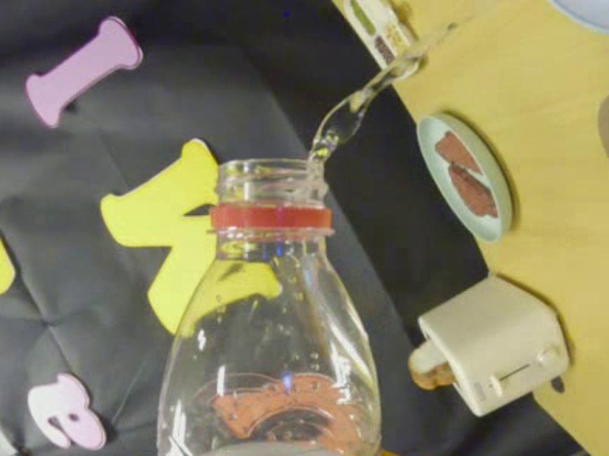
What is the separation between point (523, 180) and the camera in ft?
1.43

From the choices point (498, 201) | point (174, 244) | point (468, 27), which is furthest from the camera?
point (174, 244)

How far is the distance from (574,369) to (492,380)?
132 millimetres

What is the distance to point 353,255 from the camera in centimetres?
80.5

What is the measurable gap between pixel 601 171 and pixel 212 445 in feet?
1.05

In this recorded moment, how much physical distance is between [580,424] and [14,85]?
135.5 centimetres

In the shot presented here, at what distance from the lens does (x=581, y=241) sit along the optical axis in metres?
0.37

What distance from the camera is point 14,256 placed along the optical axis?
95.2 centimetres

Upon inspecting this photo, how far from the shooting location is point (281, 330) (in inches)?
3.81

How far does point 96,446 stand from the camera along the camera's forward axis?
98.2 cm

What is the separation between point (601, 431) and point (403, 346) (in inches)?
16.19

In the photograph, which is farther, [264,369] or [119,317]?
[119,317]

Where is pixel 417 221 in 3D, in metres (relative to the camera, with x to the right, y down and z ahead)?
(0.195, -0.015, 0.777)

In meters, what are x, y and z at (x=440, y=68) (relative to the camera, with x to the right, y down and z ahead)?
(0.155, -0.210, 0.480)

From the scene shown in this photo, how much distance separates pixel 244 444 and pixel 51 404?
1.20 metres

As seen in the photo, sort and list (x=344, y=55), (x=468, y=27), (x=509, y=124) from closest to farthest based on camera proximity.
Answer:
1. (x=468, y=27)
2. (x=509, y=124)
3. (x=344, y=55)

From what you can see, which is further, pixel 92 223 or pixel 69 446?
pixel 69 446

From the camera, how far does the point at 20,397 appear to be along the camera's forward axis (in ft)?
3.30

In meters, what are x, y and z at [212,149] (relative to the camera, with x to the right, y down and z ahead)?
(-0.168, -0.169, 0.835)

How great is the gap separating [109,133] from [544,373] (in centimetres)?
90.1

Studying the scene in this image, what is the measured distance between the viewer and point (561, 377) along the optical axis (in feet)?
1.90

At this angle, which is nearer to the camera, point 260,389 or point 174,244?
point 260,389

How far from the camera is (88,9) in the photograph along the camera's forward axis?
2.739 feet
